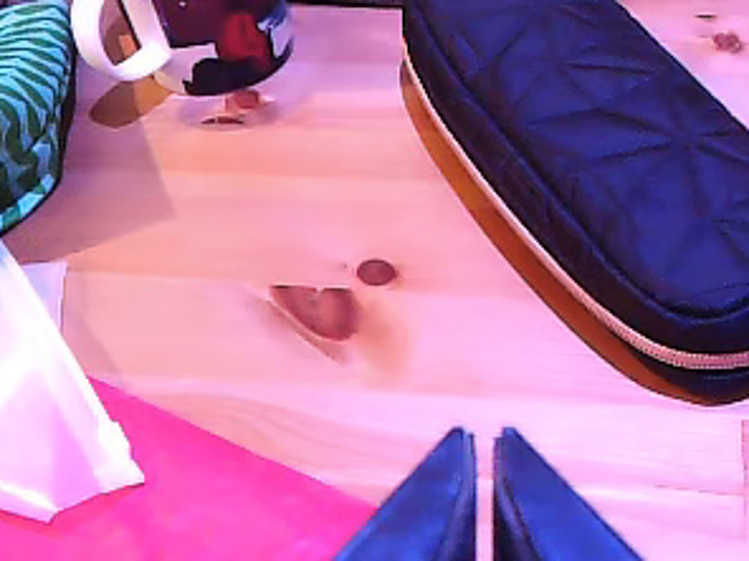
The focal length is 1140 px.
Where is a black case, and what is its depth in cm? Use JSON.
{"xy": [646, 198], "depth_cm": 37.8}
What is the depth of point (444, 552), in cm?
9.9
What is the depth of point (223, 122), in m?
0.501
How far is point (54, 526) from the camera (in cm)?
35.3
